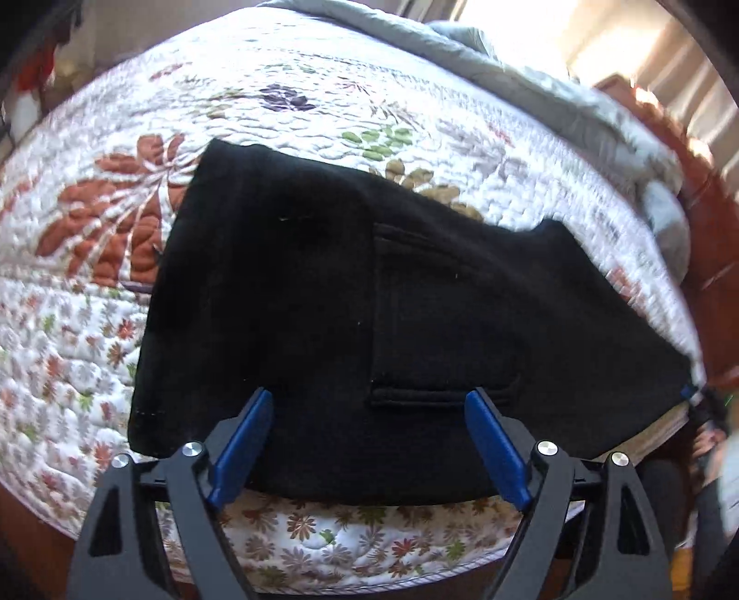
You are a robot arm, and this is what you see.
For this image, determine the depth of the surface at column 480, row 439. 9.4 centimeters
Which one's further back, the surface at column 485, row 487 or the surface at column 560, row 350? The surface at column 560, row 350
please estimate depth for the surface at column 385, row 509 11.6 centimeters
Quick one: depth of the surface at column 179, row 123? 17.4 centimeters
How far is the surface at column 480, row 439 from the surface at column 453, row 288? 9.1 centimeters
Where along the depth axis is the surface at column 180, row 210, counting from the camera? 9.8 centimeters
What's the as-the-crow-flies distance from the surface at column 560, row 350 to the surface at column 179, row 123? 38.4 centimeters
